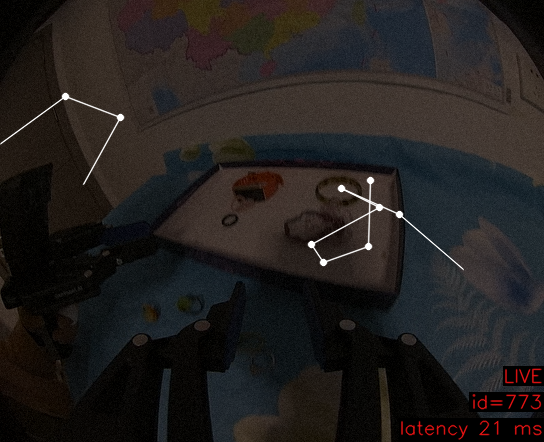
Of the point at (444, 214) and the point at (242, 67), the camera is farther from the point at (242, 67).
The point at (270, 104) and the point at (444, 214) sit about 33.0 cm from each other.
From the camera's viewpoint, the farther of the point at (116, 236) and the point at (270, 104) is the point at (270, 104).
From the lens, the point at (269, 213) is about 25.8 cm away.
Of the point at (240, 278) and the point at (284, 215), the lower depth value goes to the point at (240, 278).
